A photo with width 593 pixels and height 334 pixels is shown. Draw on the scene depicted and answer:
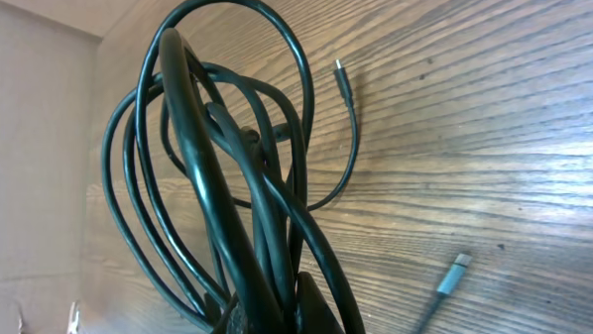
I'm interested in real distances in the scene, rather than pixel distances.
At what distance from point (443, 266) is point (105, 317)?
702 mm

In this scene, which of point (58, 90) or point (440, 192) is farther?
point (58, 90)

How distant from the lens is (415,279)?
0.217m

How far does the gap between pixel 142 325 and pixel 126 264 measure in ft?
0.398

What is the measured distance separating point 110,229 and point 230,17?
0.512 m

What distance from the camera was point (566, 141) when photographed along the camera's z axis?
16.9 cm

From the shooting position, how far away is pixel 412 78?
0.759 feet

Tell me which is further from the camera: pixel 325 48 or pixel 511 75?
pixel 325 48

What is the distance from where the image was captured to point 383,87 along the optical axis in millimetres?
246

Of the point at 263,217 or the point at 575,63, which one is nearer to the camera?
the point at 263,217

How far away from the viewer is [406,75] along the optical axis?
23.4 centimetres

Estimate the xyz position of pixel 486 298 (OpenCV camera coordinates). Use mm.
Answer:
(111, 77, 188)

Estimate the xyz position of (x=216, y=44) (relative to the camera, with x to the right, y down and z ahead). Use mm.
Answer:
(-105, -162, 422)

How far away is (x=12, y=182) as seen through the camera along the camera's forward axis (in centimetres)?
72.0

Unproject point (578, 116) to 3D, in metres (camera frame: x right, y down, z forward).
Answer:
(0.145, -0.026, 0.167)

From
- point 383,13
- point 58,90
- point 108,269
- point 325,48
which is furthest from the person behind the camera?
point 58,90

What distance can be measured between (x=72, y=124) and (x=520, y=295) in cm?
96.4

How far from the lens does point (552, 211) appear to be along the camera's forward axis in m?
0.171

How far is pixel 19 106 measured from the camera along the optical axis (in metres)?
0.735

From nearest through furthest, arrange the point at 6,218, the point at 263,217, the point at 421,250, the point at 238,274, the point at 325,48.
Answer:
the point at 238,274
the point at 263,217
the point at 421,250
the point at 325,48
the point at 6,218

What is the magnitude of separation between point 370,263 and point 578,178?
13.4 cm

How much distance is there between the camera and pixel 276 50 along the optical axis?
337 millimetres
